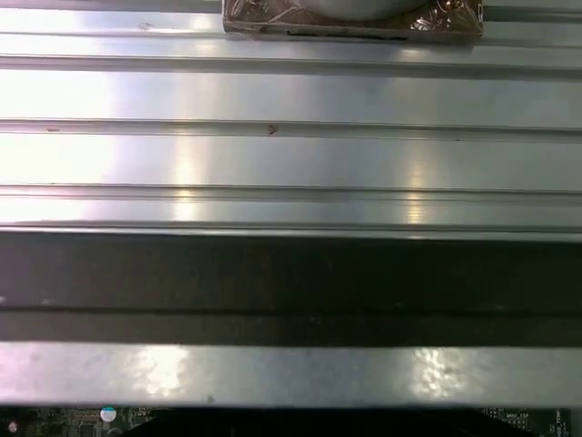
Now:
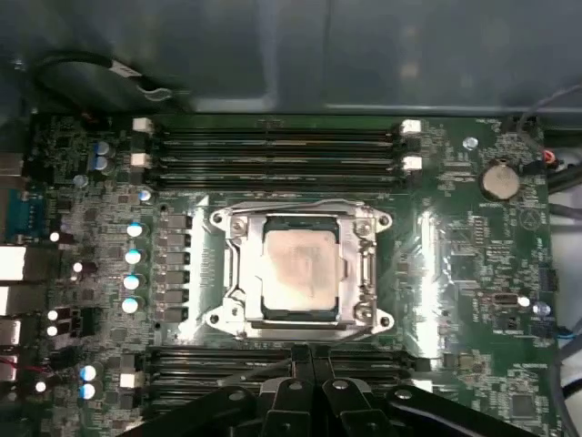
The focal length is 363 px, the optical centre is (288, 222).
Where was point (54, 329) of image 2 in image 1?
out of view
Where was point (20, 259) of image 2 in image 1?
out of view
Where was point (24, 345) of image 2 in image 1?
out of view
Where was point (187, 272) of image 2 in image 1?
out of view
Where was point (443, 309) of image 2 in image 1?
out of view
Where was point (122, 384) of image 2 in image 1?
out of view
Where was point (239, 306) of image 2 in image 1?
out of view
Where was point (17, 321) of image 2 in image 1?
out of view
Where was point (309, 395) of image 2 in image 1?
on the gripper
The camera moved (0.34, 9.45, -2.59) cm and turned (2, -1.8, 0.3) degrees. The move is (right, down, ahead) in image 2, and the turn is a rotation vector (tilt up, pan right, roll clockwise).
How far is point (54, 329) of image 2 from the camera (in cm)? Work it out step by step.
In image 1: out of view, so can't triangulate
Depth: about 18.8 cm
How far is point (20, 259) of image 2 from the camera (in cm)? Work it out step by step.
In image 1: out of view, so can't triangulate
Depth: about 17.6 cm
